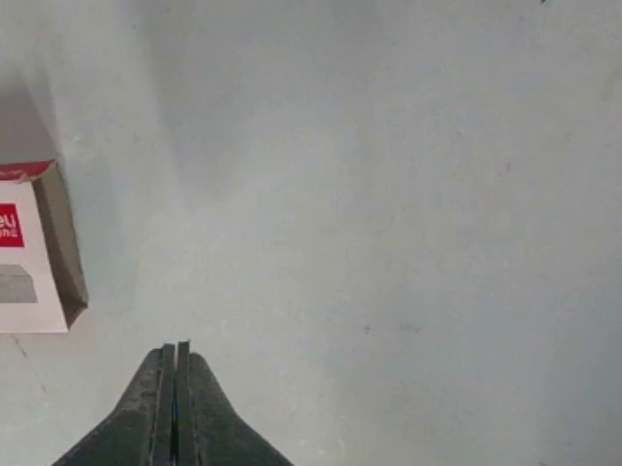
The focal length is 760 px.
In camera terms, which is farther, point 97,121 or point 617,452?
point 617,452

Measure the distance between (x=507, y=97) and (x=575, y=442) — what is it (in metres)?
0.08

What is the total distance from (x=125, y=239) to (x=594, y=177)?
9.8 cm

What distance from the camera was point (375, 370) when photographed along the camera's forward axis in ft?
0.59

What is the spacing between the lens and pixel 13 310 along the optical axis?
6.33 inches

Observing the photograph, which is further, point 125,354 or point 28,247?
point 125,354

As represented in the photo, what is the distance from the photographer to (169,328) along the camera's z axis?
178mm

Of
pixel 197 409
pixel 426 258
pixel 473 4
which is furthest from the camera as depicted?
pixel 426 258

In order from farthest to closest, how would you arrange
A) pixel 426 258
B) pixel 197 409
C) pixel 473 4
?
pixel 426 258 > pixel 473 4 > pixel 197 409

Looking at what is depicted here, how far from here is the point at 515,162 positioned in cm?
15.8

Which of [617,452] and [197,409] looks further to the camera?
[617,452]

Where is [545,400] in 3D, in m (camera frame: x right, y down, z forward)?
(0.052, 0.038, 0.179)

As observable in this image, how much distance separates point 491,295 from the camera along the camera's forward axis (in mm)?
170

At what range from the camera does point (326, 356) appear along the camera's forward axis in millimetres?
178

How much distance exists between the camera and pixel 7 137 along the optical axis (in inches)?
6.34

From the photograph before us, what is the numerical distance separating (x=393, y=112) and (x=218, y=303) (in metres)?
0.06

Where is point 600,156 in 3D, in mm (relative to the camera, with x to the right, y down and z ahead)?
(54, -14, 157)

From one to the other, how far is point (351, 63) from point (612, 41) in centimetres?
4.6

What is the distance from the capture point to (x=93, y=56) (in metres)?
0.15

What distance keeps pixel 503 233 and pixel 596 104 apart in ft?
0.10

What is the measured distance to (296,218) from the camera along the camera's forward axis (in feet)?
0.54

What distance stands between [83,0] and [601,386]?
0.14 metres

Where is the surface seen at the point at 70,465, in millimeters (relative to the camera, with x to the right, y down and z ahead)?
(-28, 27, 84)
